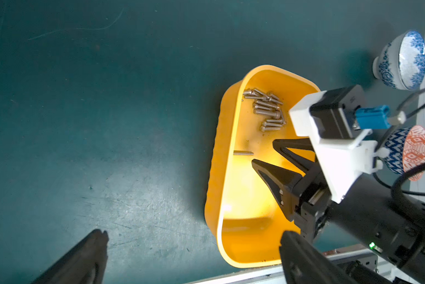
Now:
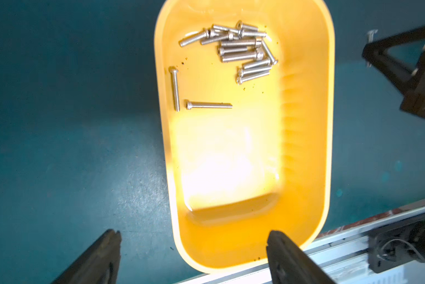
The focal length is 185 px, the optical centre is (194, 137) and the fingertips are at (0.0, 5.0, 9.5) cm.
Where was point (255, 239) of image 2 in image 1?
[258, 247]
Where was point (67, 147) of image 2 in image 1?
[134, 143]
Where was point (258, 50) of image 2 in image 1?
[277, 112]
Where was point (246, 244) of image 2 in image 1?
[254, 249]
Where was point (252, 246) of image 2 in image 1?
[257, 252]
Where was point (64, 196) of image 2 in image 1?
[118, 183]
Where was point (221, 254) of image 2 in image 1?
[240, 253]
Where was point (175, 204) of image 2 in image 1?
[221, 210]
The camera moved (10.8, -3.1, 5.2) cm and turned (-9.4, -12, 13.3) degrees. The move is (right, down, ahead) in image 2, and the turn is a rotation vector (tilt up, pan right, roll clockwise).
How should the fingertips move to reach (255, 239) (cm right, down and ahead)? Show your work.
In image 1: (258, 247)
Lens distortion: small
Without the rotation = (258, 247) rotated by (9.4, 12, -13.3) degrees = (320, 197)
Shift in x = 320 - 255 = 65 px
Pixels from centre = 320 - 194 = 126 px
Depth = (focal length * move right - pixels from centre * move ahead) / shift = (185 * 10.8 - 126 * 5.2) / 65 = (1998 - 655.2) / 65 = 1342.8 / 65 = 20.7 cm
Right of the camera: about 6.8 cm
Down from the camera: about 10.8 cm
Offset = (right, down, depth) - fingertips = (6.8, 10.8, 20.7) - (0.0, 5.0, 9.5) = (6.8, 5.8, 11.2) cm
Is that point where the fingertips would close? no
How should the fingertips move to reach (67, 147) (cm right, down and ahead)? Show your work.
In image 1: (134, 143)
Lens distortion: small
Without the rotation = (134, 143) rotated by (9.4, 12, -13.3) degrees = (174, 122)
Shift in x = 174 - 67 = 107 px
Pixels from centre = 174 - 194 = -20 px
Depth = (focal length * move right - pixels from centre * move ahead) / shift = (185 * 10.8 - (-20) * 5.2) / 107 = (1998 - (-104)) / 107 = 2102 / 107 = 19.6 cm
Right of the camera = (x - centre x) * depth / focal length = (67 - 194) * 19.6 / 185 = -13.5 cm
Down from the camera = (y - centre y) * depth / focal length = (147 - 137) * 19.6 / 185 = 1.1 cm
Offset = (right, down, depth) - fingertips = (-13.5, 1.1, 19.6) - (0.0, 5.0, 9.5) = (-13.5, -3.9, 10.1) cm
Is that point where the fingertips would close? no
